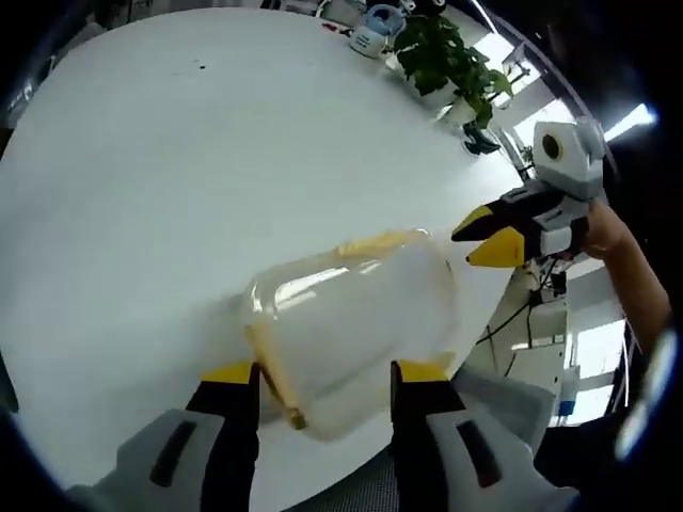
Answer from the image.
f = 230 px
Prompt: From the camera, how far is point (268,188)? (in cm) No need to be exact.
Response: 21 cm

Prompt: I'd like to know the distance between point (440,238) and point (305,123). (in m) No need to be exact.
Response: 0.25 m

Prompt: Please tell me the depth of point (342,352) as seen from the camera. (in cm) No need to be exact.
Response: 20 cm

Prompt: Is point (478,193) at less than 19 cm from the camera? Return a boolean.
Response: False

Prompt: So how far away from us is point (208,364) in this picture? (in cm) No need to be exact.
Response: 14 cm

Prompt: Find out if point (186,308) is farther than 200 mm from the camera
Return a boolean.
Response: False

